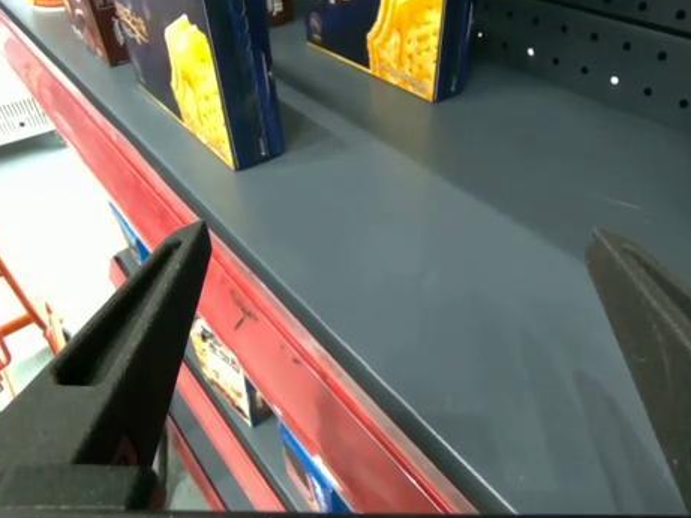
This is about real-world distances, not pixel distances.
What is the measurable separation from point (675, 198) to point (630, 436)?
0.163 metres

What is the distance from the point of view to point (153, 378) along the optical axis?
9.0 cm

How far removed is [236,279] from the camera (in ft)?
0.784

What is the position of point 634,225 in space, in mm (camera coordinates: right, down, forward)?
(153, -18, 251)

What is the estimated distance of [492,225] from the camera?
0.837 feet

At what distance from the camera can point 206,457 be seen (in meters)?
0.881

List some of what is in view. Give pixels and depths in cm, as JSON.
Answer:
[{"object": "grey shelf", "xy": [490, 376], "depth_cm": 18.9}]

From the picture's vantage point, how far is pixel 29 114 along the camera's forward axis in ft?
6.107

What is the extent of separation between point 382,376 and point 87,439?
0.134 meters

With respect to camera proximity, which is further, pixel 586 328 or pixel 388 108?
pixel 388 108

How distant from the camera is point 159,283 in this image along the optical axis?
100 millimetres

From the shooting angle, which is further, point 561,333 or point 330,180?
point 330,180

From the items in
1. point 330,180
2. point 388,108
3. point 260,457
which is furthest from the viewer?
point 260,457

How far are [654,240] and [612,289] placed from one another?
0.167m

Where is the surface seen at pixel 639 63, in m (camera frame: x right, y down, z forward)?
(0.201, -0.134, 0.322)

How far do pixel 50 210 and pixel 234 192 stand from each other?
1.633 metres

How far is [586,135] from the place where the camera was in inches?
12.55

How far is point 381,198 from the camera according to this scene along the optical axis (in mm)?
275
